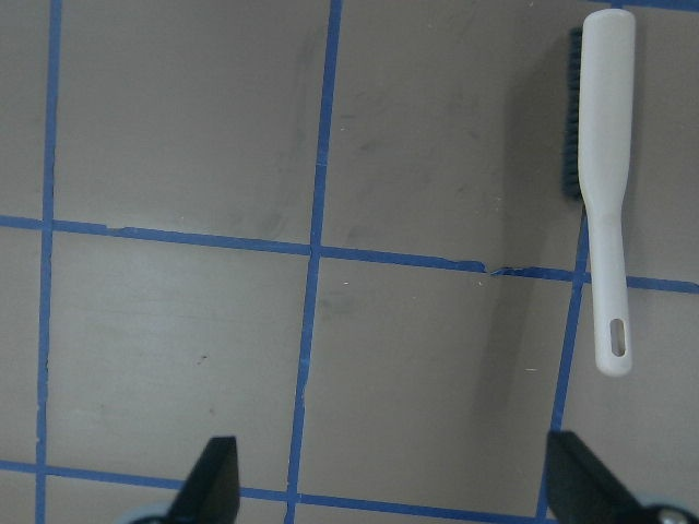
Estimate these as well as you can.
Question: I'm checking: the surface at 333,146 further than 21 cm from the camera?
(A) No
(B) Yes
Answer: B

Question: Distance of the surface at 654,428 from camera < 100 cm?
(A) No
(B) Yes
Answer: B

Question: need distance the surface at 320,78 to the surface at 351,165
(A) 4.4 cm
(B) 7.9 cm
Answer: B

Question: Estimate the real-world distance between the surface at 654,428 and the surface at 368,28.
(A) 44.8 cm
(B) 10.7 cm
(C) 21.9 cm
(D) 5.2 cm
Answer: A

